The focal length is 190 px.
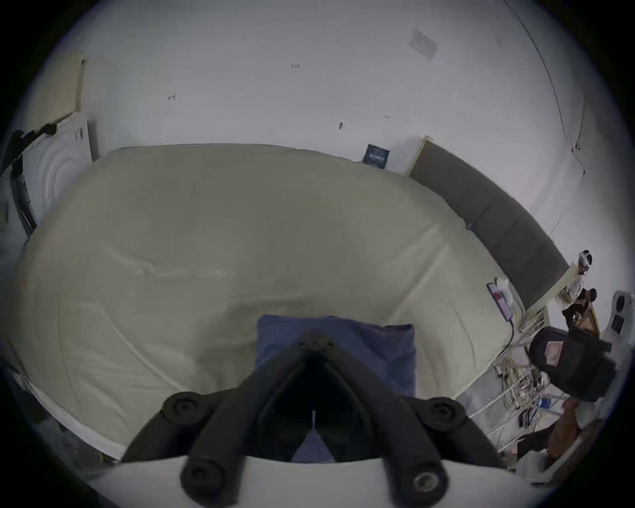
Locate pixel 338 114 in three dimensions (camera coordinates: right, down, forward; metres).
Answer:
(0.114, -0.799, 0.870)

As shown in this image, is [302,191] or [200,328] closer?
[200,328]

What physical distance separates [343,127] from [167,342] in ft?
3.946

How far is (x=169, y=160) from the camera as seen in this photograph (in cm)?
52.9

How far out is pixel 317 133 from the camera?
930 mm

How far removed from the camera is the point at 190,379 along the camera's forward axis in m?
0.165

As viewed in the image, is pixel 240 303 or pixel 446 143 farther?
pixel 446 143

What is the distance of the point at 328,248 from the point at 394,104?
1114 mm

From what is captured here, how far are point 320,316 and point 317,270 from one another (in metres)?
0.094

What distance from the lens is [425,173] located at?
101.6 cm

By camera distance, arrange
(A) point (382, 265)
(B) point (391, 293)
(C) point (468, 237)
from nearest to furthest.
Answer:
1. (B) point (391, 293)
2. (A) point (382, 265)
3. (C) point (468, 237)

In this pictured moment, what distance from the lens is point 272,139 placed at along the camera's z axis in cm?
89.6

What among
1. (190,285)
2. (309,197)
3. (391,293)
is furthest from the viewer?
(309,197)

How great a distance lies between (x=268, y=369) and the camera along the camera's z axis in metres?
0.067

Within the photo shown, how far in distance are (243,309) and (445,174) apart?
3.886 ft

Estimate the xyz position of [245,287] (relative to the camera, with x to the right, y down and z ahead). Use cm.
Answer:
(-11.6, 5.2, 28.3)

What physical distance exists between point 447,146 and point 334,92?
100.0cm

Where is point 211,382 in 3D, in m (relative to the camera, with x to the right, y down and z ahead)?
(-0.133, 0.160, 0.174)

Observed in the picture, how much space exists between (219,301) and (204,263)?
0.081 meters

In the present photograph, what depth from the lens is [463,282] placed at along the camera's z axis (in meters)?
0.465

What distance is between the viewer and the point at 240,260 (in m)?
0.317

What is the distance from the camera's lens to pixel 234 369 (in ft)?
0.643

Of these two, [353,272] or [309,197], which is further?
[309,197]
